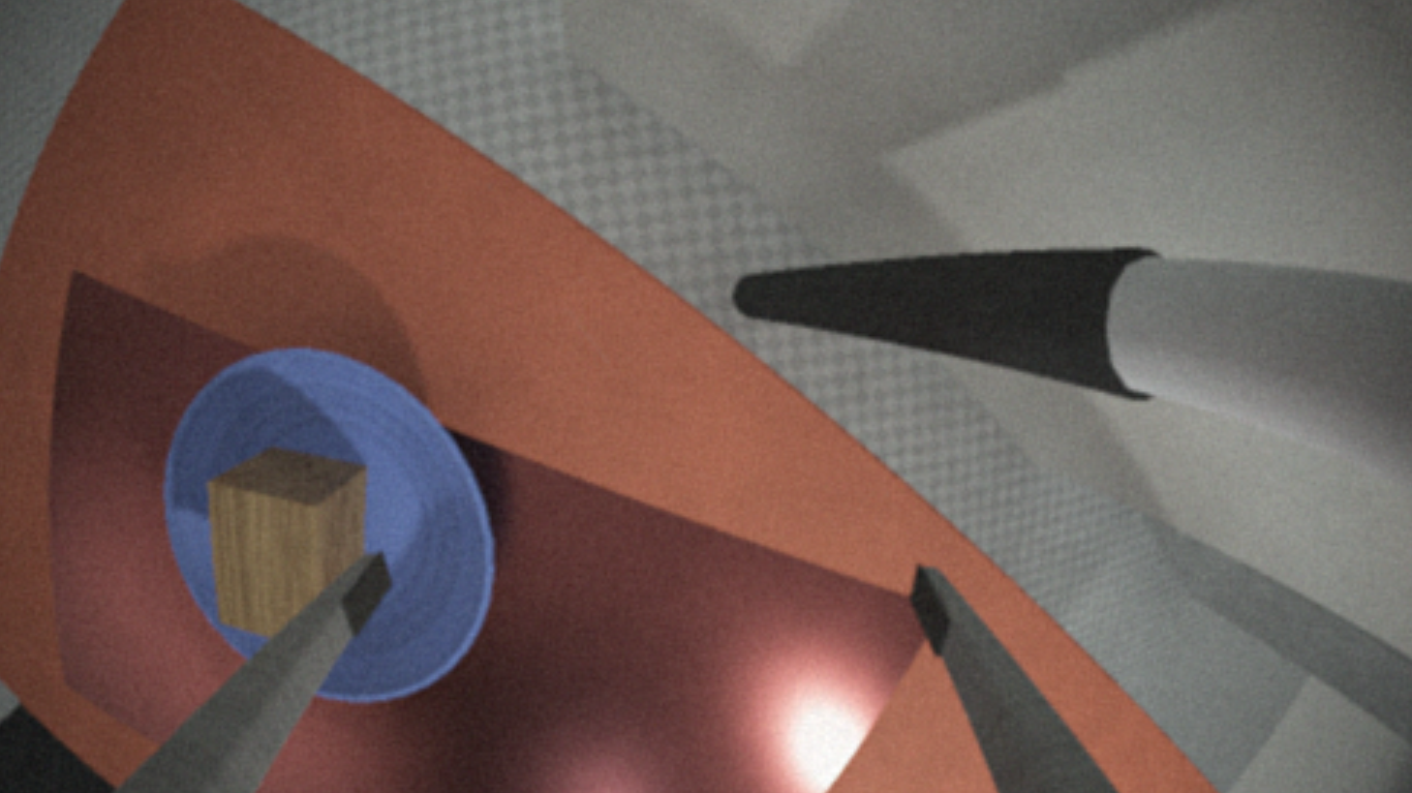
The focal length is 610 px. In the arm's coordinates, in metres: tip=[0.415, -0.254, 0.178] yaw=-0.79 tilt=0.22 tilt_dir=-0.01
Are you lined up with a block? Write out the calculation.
Block: at (283, 533)
Spot straight below the gripper: (615, 417)
Offset right in the picture ≈ -0.132 m
Offset up in the picture ≈ -0.028 m
Picture right, in the arm's axes = (cos(yaw), sin(yaw)) = (cos(-0.79), sin(-0.79)) = (0.704, -0.710)
Picture up, in the arm's axes = (-sin(yaw), cos(yaw)) = (0.710, 0.704)
Move = offset right × picture right + offset up × picture up = -0.132 × (0.704, -0.710) + (-0.028) × (0.710, 0.704) = (-0.113, 0.074) m
Target = tip + move = (0.415, -0.254) + (-0.113, 0.074) = (0.302, -0.180) m
Length of the move = √((-0.113)² + 0.074²) = 0.135 m
Lined up (within 0.02 m)? 0.135 ≥ 0.02, so no
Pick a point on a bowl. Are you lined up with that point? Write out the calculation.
Bowl: at (399, 506)
Spot straight below the gripper: (615, 417)
Offset right in the picture ≈ -0.102 m
Offset up in the picture ≈ -0.039 m
Picture right, in the arm's axes = (cos(yaw), sin(yaw)) = (cos(-0.79), sin(-0.79)) = (0.704, -0.710)
Picture up, in the arm's axes = (-sin(yaw), cos(yaw)) = (0.710, 0.704)
Move = offset right × picture right + offset up × picture up = -0.102 × (0.704, -0.710) + (-0.039) × (0.710, 0.704) = (-0.099, 0.045) m
Target = tip + move = (0.415, -0.254) + (-0.099, 0.045) = (0.316, -0.209) m
Length of the move = √((-0.099)² + 0.045²) = 0.109 m
Lined up (within 0.02 m)? 0.109 ≥ 0.02, so no
